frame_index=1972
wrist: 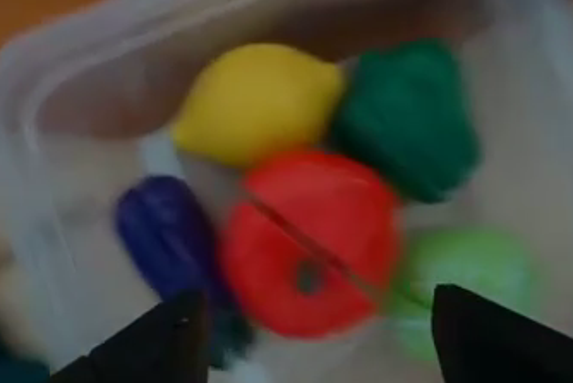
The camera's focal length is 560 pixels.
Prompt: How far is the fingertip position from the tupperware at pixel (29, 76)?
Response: About 0.115 m

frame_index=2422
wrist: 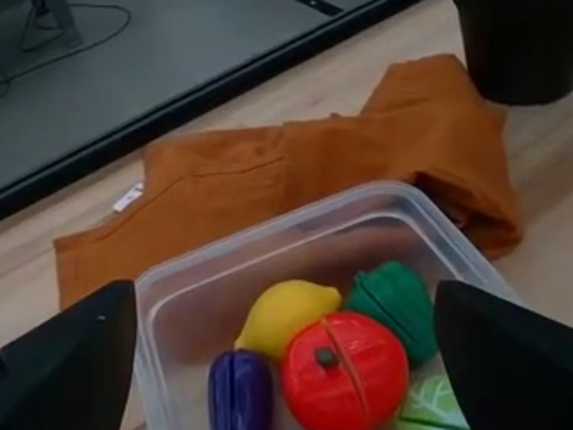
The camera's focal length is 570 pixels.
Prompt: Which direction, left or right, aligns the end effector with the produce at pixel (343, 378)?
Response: Right

